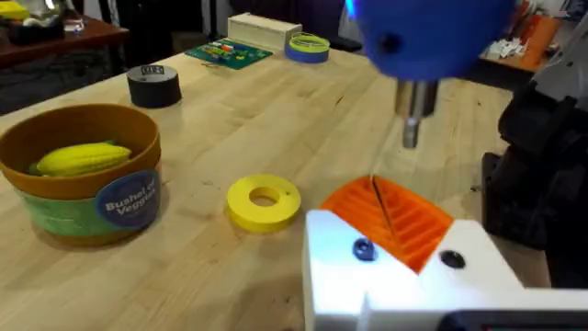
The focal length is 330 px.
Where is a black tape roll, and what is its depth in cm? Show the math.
Location: (154, 85)
Edges: (129, 90), (178, 82)
Apparent size = sqrt((178 - 129)**2 + (90 - 82)**2) = 50 px
Real size ~ 8.2 cm
Distance = focal length * real size / apparent size = 330 * 8.2 / 50 = 54.1 cm
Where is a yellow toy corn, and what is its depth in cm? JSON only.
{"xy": [83, 158], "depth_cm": 34.0}
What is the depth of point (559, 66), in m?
0.347
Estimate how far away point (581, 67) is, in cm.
33.1
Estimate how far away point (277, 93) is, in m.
0.690
